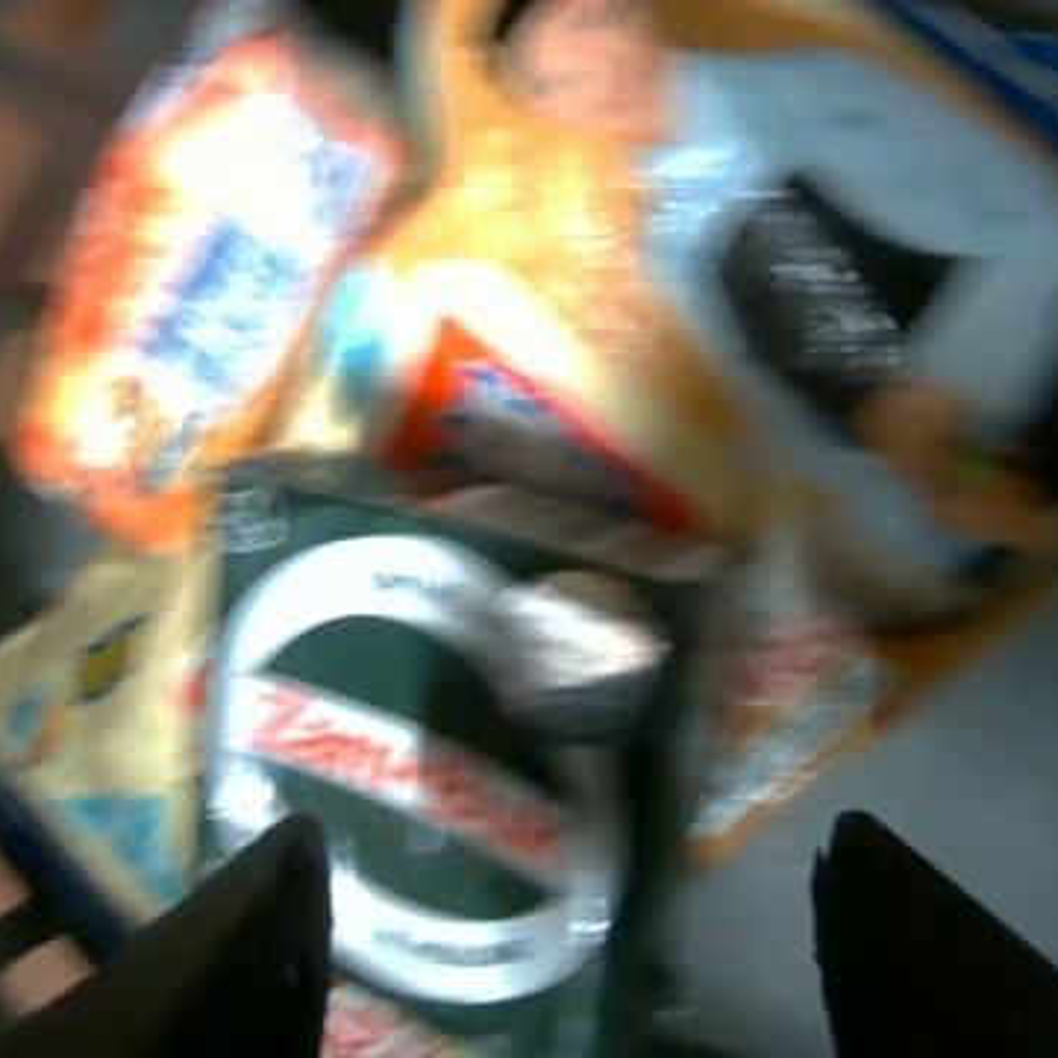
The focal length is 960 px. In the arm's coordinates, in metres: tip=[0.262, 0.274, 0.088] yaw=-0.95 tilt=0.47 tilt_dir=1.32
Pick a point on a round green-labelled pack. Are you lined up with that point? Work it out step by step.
Round green-labelled pack: pixel (427, 777)
Spot straight below the gripper: (587, 826)
Gap right in the picture ~ -0.019 m
Gap up in the picture ~ 0.004 m
Picture right, in the arm's axes = (cos(yaw), sin(yaw)) = (cos(-0.95), sin(-0.95)) = (0.582, -0.813)
Picture up, in the arm's axes = (-sin(yaw), cos(yaw)) = (0.813, 0.582)
Move = gap right * picture right + gap up * picture up = -0.019 * (0.582, -0.813) + 0.004 * (0.813, 0.582) = (-0.008, 0.018) m
New position = tip + move = (0.262, 0.274) + (-0.008, 0.018) = (0.254, 0.292) m
Length of the move = sqrt((-0.008)**2 + 0.018**2) = 0.01970 m
Lined up (within 0.02 m)? 0.01970 < 0.02, so yes
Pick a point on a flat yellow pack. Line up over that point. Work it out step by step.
Flat yellow pack: pixel (1000, 327)
Spot straight below the gripper: (587, 826)
Gap right in the picture ~ 0.040 m
Gap up in the picture ~ 0.055 m
Picture right, in the arm's axes = (cos(yaw), sin(yaw)) = (cos(-0.95), sin(-0.95)) = (0.582, -0.813)
Picture up, in the arm's axes = (-sin(yaw), cos(yaw)) = (0.813, 0.582)
Move = gap right * picture right + gap up * picture up = 0.040 * (0.582, -0.813) + 0.055 * (0.813, 0.582) = (0.068, -0.001) m
New position = tip + move = (0.262, 0.274) + (0.068, -0.001) = (0.330, 0.273) m
Length of the move = sqrt(0.068**2 + (-0.001)**2) = 0.068 m
Already lined up (within 0.02 m)? 0.068 >= 0.02, so no
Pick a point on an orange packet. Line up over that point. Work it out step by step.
Orange packet: pixel (210, 268)
Spot straight below the gripper: (587, 826)
Gap right in the picture ~ -0.062 m
Gap up in the picture ~ 0.066 m
Picture right, in the arm's axes = (cos(yaw), sin(yaw)) = (cos(-0.95), sin(-0.95)) = (0.582, -0.813)
Picture up, in the arm's axes = (-sin(yaw), cos(yaw)) = (0.813, 0.582)
Move = gap right * picture right + gap up * picture up = -0.062 * (0.582, -0.813) + 0.066 * (0.813, 0.582) = (0.018, 0.089) m
New position = tip + move = (0.262, 0.274) + (0.018, 0.089) = (0.280, 0.363) m
Length of the move = sqrt(0.018**2 + 0.089**2) = 0.091 m
Already lined up (within 0.02 m)? 0.091 >= 0.02, so no
